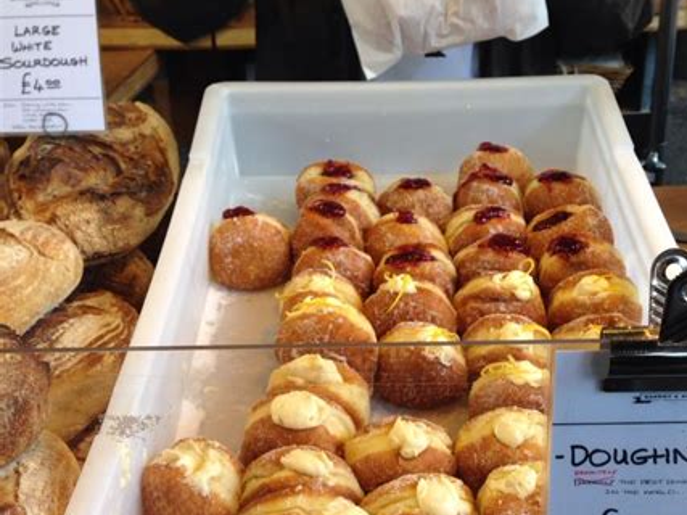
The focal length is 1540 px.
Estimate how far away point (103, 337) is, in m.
1.52
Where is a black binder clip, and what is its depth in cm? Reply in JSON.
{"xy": [679, 337], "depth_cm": 94.1}
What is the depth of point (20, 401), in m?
1.21
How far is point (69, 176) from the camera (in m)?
1.63
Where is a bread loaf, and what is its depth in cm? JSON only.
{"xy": [100, 181], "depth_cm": 165.2}
